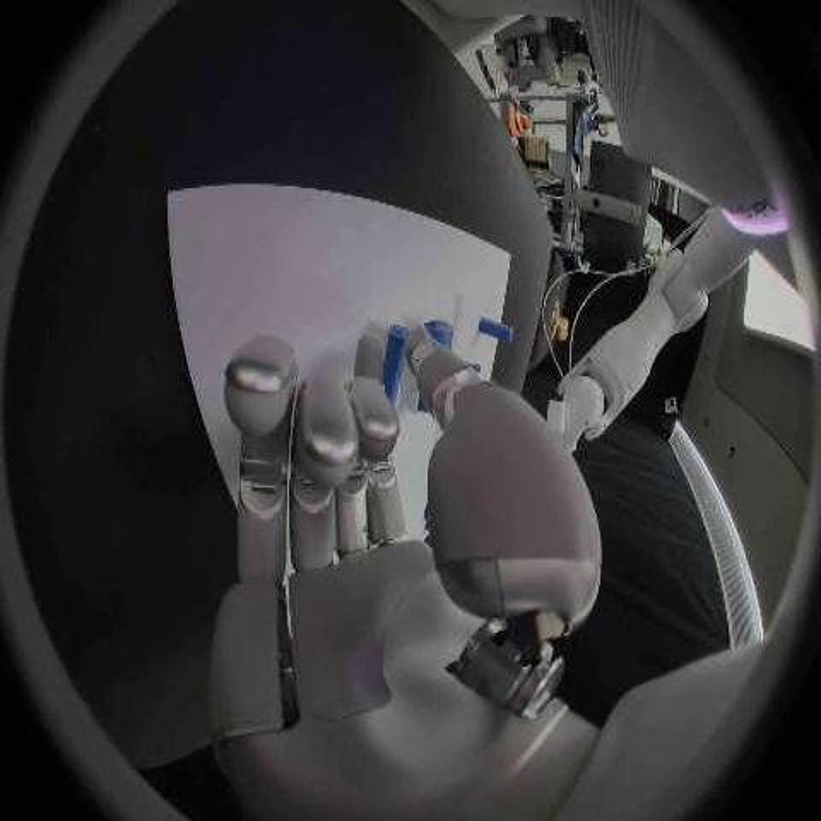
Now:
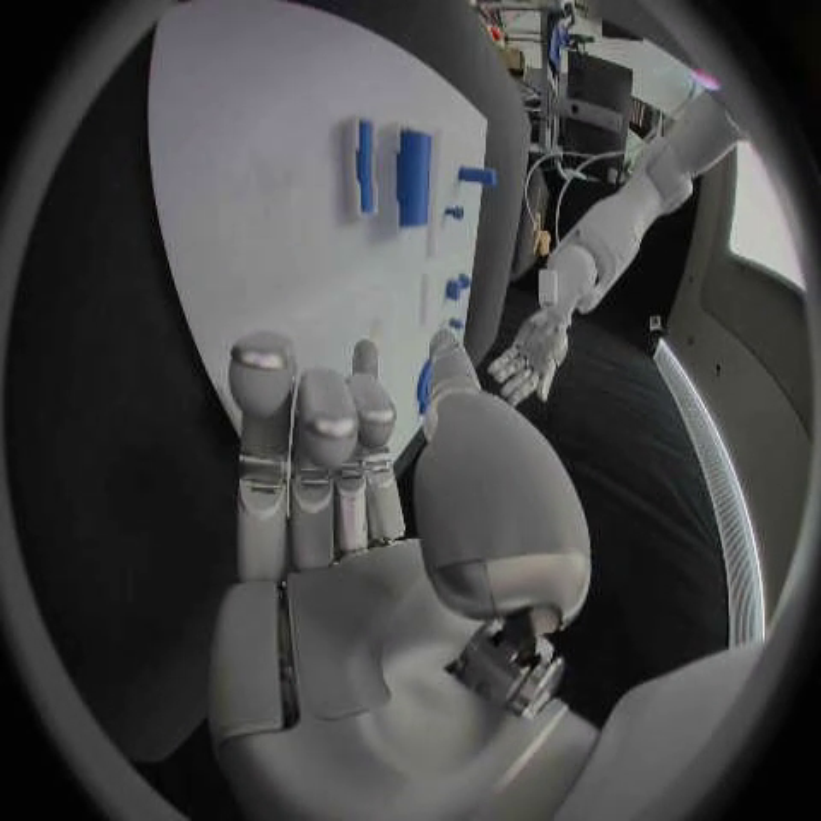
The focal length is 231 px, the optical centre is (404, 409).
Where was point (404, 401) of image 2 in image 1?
[411, 525]
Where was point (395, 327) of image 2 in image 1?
[408, 476]
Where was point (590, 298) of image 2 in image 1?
[597, 427]
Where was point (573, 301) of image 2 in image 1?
[580, 431]
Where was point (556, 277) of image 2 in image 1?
[564, 410]
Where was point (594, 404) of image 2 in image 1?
[605, 496]
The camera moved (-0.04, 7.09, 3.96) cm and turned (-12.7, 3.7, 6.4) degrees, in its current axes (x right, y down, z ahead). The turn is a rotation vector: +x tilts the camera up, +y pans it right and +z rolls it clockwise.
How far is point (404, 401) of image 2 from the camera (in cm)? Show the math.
Match in image 1: (411, 525)
Lens distortion: too large to triangulate
Depth ~ 30.9 cm
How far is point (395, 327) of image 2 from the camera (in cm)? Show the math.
Match in image 1: (408, 476)
Lens distortion: too large to triangulate
Depth ~ 23.2 cm
